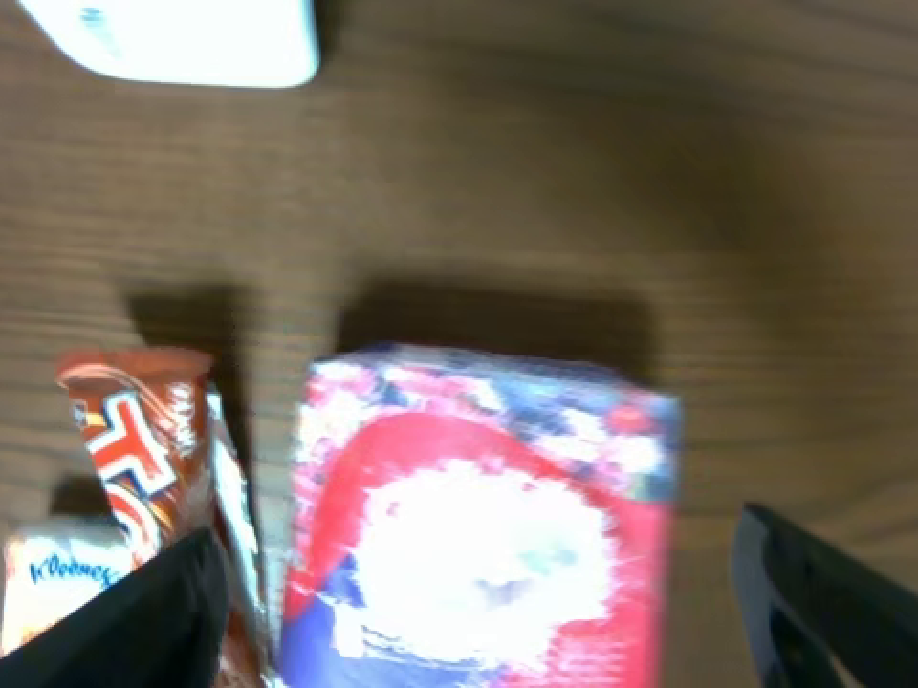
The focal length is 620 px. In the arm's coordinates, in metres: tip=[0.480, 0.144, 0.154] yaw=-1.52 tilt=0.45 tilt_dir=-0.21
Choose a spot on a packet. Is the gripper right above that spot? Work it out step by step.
Packet: pixel (486, 461)
Going straight down, the gripper lands at: (422, 452)
Error right in the picture: about 0.020 m
Error up in the picture: about -0.003 m
Picture right, in the arm's axes = (cos(yaw), sin(yaw)) = (cos(-1.52), sin(-1.52)) = (0.051, -0.999)
Picture up, in the arm's axes = (-sin(yaw), cos(yaw)) = (0.999, 0.051)
Move = error right * picture right + error up * picture up = 0.020 * (0.051, -0.999) + (-0.003) * (0.999, 0.051) = (-0.002, -0.020) m
Goal = tip + move = (0.480, 0.144) + (-0.002, -0.020) = (0.478, 0.124) m
Length of the move = sqrt((-0.002)^2 + (-0.020)^2) = 0.02010 m
Lined up (within 0.02 m)? 0.02010 >= 0.02, so no
